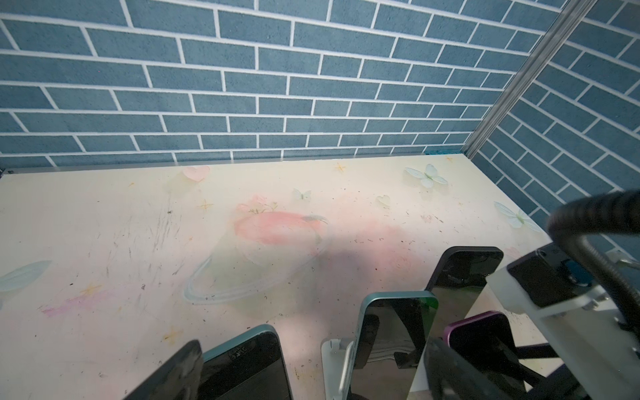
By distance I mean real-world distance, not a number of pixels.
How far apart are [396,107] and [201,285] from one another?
577 mm

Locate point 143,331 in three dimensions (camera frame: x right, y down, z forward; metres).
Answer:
(-0.222, 0.139, 0.296)

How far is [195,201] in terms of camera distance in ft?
1.44

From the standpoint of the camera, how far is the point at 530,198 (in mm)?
619

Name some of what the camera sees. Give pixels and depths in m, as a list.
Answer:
- teal phone [242,360]: 0.151 m

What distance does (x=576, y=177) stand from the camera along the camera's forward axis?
53.0cm

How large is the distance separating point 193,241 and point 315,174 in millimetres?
298

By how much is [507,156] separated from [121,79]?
0.95 meters

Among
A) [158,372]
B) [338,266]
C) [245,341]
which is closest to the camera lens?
[158,372]

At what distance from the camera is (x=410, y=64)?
0.50 meters

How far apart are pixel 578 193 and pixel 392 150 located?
435mm

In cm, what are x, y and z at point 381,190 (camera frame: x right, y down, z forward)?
(17.4, -6.4, 55.5)

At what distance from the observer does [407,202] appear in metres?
0.54

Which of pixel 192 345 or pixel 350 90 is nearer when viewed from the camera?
pixel 192 345

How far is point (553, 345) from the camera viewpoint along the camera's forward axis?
0.14 meters

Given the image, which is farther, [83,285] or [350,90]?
[350,90]

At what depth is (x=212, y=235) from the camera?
400 millimetres

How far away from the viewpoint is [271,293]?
1.162 feet
